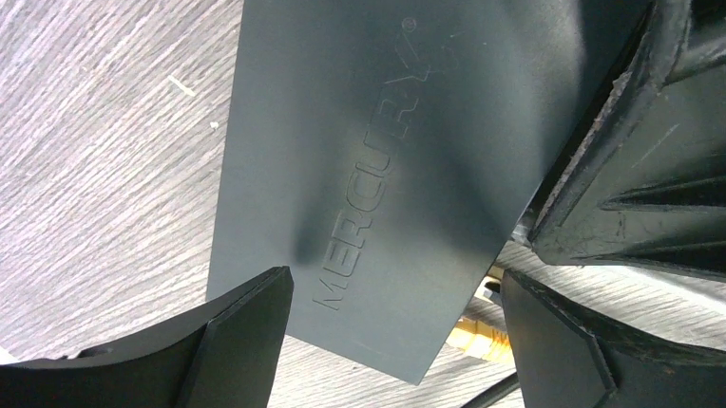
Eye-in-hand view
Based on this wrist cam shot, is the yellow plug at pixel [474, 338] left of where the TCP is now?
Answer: no
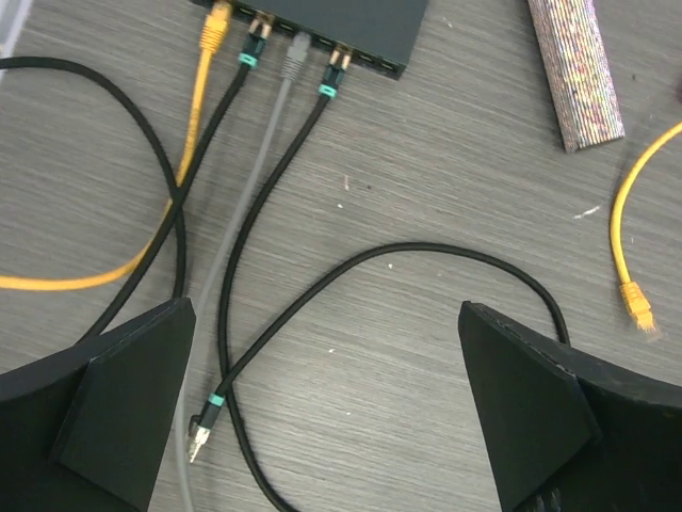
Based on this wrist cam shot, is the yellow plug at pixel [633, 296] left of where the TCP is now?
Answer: no
